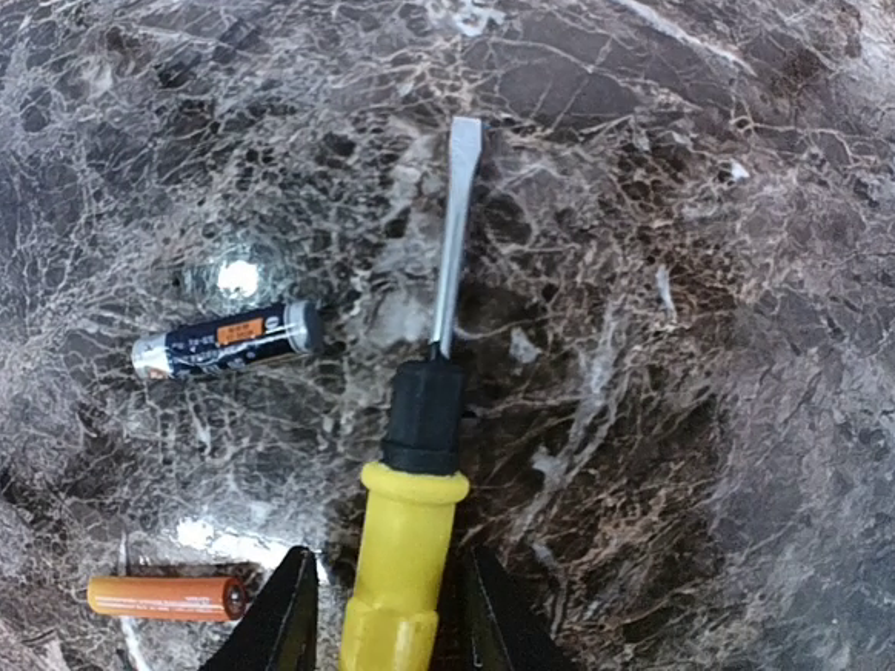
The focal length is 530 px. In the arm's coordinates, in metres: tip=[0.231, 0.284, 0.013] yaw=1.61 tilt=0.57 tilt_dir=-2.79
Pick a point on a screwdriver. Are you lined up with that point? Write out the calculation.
Screwdriver: at (419, 485)
Where the gripper would land: (390, 570)
Error right in the image: about 0.007 m
Error up in the image: about 0.020 m
Image right, in the arm's axes = (cos(yaw), sin(yaw)) = (cos(1.61), sin(1.61)) = (-0.039, 0.999)
Image up, in the arm's axes = (-sin(yaw), cos(yaw)) = (-0.999, -0.039)
Move = error right * image right + error up * image up = 0.007 * (-0.039, 0.999) + 0.020 * (-0.999, -0.039) = (-0.020, 0.006) m
New position = tip + move = (0.231, 0.284) + (-0.020, 0.006) = (0.211, 0.290) m
Distance to move = sqrt((-0.020)^2 + 0.006^2) = 0.021 m
Lined up (within 0.02 m)? 0.021 >= 0.02, so no
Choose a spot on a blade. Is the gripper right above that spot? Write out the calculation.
Blade: at (466, 131)
Where the gripper would land: (390, 570)
Error right in the image: about 0.015 m
Error up in the image: about 0.085 m
Image right, in the arm's axes = (cos(yaw), sin(yaw)) = (cos(1.61), sin(1.61)) = (-0.039, 0.999)
Image up, in the arm's axes = (-sin(yaw), cos(yaw)) = (-0.999, -0.039)
Move = error right * image right + error up * image up = 0.015 * (-0.039, 0.999) + 0.085 * (-0.999, -0.039) = (-0.086, 0.012) m
New position = tip + move = (0.231, 0.284) + (-0.086, 0.012) = (0.145, 0.296) m
Distance to move = sqrt((-0.086)^2 + 0.012^2) = 0.087 m
Lined up (within 0.02 m)? 0.087 >= 0.02, so no
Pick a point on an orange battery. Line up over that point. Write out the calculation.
Orange battery: at (154, 597)
Where the gripper would land: (390, 570)
Error right in the image: about -0.055 m
Error up in the image: about -0.016 m
Image right, in the arm's axes = (cos(yaw), sin(yaw)) = (cos(1.61), sin(1.61)) = (-0.039, 0.999)
Image up, in the arm's axes = (-sin(yaw), cos(yaw)) = (-0.999, -0.039)
Move = error right * image right + error up * image up = -0.055 * (-0.039, 0.999) + (-0.016) * (-0.999, -0.039) = (0.018, -0.054) m
New position = tip + move = (0.231, 0.284) + (0.018, -0.054) = (0.249, 0.230) m
Distance to move = sqrt(0.018^2 + (-0.054)^2) = 0.057 m
Lined up already (within 0.02 m)? 0.057 >= 0.02, so no
